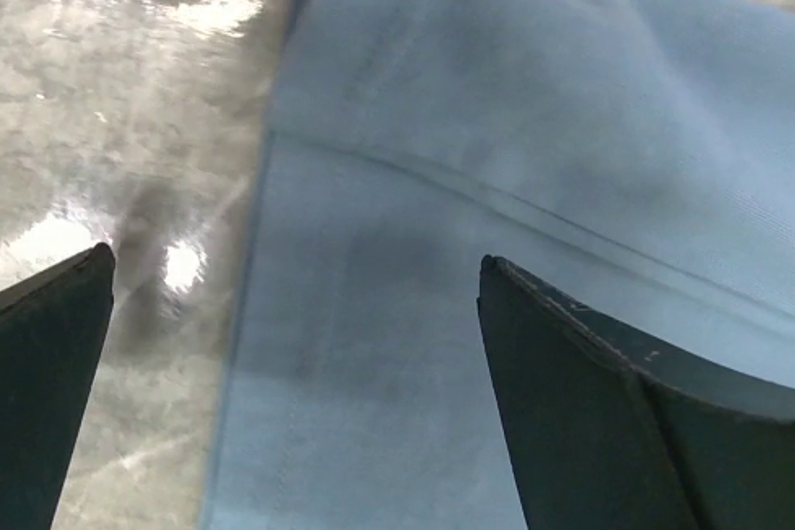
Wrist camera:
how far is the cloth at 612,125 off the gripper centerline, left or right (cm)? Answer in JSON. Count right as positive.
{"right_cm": 7.6}
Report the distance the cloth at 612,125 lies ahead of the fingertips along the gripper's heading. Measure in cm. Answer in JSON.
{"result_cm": 2.9}
